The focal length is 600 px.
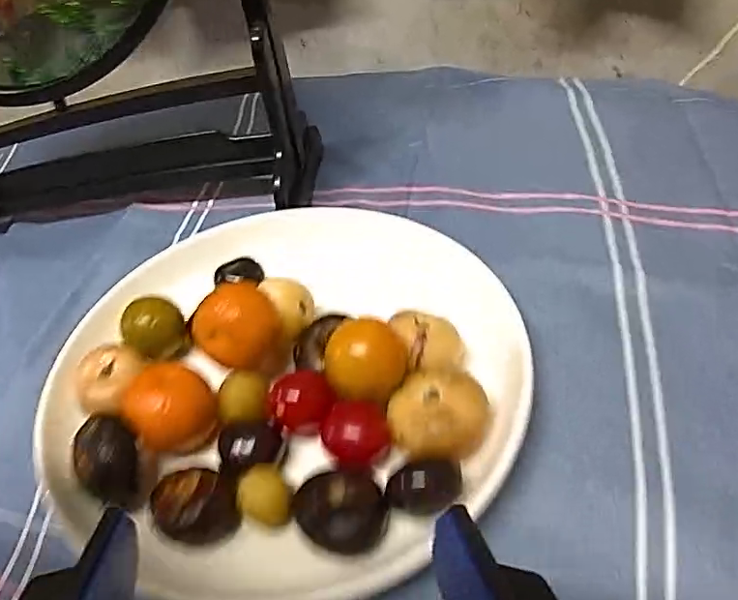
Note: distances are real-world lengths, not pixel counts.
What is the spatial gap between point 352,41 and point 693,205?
2.622ft

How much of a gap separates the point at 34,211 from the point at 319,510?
17.13 inches

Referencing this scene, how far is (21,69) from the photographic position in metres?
0.375

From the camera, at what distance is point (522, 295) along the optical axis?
331 millimetres

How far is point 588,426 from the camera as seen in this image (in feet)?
0.879

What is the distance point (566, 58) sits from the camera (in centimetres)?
95.5

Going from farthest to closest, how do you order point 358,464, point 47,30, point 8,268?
point 8,268 > point 47,30 > point 358,464

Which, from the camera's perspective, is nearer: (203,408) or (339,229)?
(203,408)

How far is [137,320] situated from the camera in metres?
0.315

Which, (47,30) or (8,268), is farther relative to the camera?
(8,268)

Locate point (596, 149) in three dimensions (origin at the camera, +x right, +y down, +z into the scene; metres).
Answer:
(0.173, -0.116, 0.419)

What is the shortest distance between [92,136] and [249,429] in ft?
1.522

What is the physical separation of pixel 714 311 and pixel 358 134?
1.030 ft

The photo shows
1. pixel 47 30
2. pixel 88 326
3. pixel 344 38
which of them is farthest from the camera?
pixel 344 38

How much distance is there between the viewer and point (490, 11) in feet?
3.025

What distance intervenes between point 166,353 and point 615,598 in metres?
0.263

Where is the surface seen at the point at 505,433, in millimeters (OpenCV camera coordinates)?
(60, 56, 248)

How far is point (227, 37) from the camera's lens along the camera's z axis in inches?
39.73

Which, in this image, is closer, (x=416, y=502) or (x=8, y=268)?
(x=416, y=502)

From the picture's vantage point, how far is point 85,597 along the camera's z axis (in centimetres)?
8.0

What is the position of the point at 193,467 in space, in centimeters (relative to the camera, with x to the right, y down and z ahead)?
(-7.9, 7.6, 25.4)

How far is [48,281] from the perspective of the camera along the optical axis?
0.414m

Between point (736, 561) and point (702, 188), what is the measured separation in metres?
0.266
